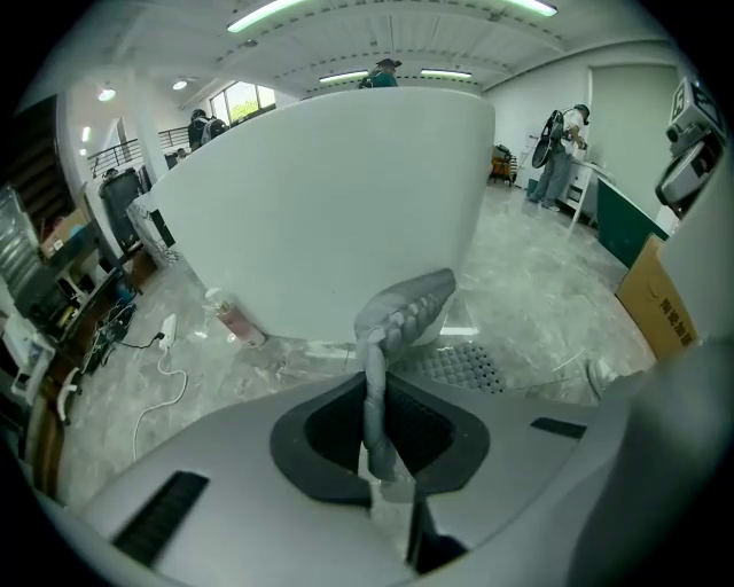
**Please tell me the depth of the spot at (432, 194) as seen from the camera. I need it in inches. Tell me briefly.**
That's 9.4 inches.

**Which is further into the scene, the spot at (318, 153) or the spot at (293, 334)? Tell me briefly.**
The spot at (293, 334), by depth.

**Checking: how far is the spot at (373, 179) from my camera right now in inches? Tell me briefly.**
9.3 inches, roughly.

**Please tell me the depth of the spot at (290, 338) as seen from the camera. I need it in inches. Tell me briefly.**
It's about 23.0 inches away.

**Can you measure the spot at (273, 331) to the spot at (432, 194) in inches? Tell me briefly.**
Roughly 25.1 inches in a straight line.

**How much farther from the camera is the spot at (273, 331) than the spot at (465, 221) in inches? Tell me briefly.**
Estimated 12.6 inches.

